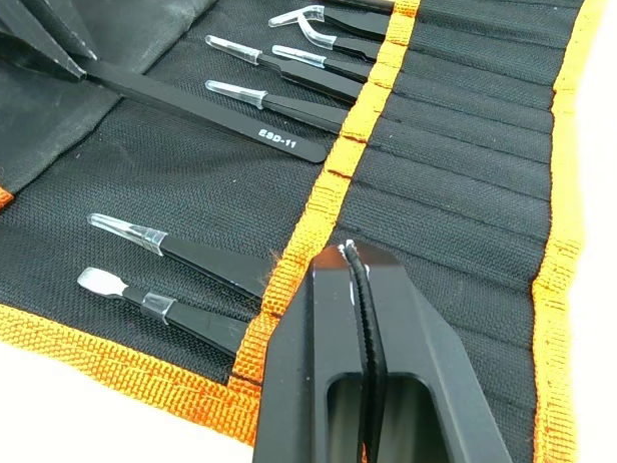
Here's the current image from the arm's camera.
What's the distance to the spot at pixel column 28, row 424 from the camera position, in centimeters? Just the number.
9.0

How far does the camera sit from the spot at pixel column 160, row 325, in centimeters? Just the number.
10.5

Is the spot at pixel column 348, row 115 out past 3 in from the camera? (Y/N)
Y

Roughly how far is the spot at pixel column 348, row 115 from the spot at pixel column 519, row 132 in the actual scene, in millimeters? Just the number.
62

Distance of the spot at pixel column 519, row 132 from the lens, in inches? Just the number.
5.5

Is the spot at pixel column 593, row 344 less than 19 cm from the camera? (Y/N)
Y

